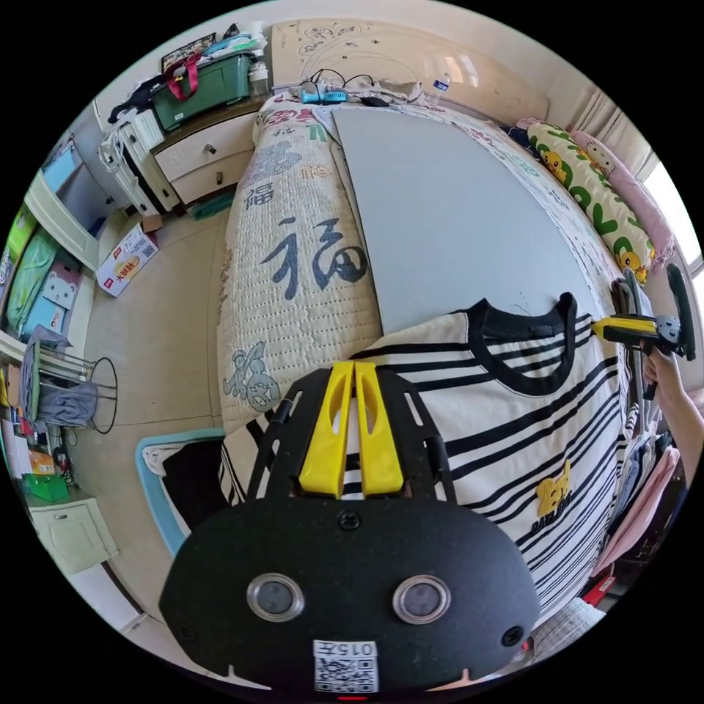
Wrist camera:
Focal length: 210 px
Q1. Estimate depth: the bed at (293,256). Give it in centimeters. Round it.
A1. 20 cm

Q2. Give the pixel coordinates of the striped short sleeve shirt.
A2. (513,411)

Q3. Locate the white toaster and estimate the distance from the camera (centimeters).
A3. no white toaster visible

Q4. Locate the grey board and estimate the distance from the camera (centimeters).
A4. (454,220), 22 cm

